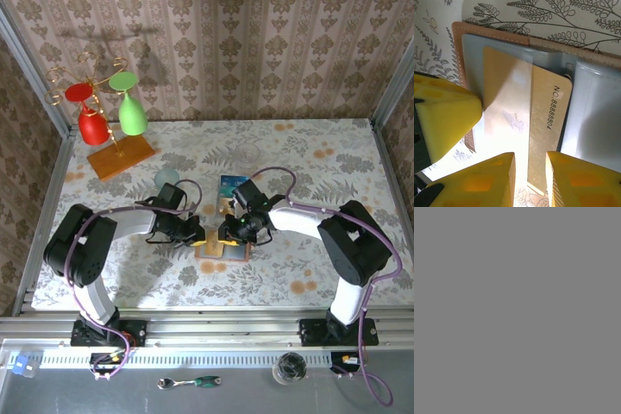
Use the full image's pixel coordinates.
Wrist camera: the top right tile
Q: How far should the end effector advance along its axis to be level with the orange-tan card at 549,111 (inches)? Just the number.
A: 0.6
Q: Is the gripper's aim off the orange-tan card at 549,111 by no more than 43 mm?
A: Yes
